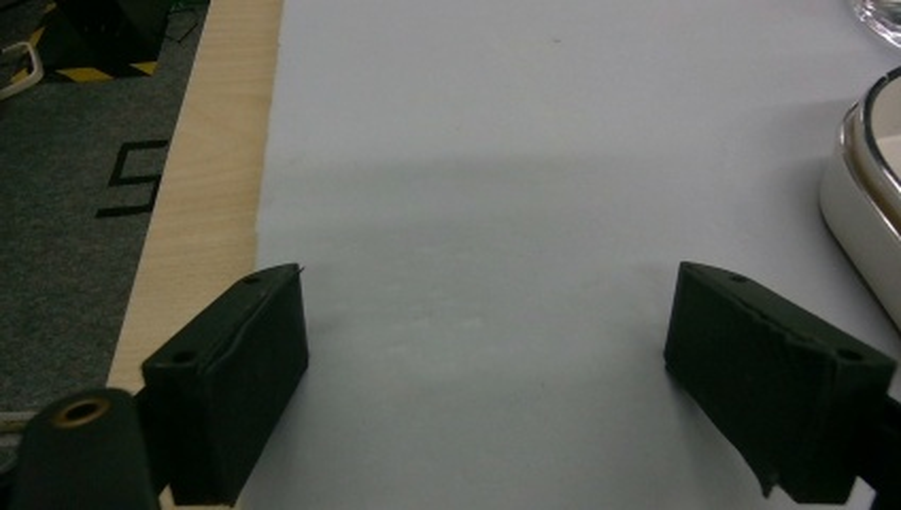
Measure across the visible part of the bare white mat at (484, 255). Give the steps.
Actual span ~ 14.5 cm
Edge pixels: (260, 255), (840, 255)
Span in the image = 840 - 260 = 580 px
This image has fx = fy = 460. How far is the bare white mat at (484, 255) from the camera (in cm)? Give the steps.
Depth = focal length * actual span / span in the image = 460 * 14.5 / 580 = 11.5 cm
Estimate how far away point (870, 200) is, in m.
0.10
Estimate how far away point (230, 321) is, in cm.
6.9
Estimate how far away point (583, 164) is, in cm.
13.0
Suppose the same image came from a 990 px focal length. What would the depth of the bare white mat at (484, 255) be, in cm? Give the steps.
Depth = focal length * actual span / span in the image = 990 * 14.5 / 580 = 24.8 cm
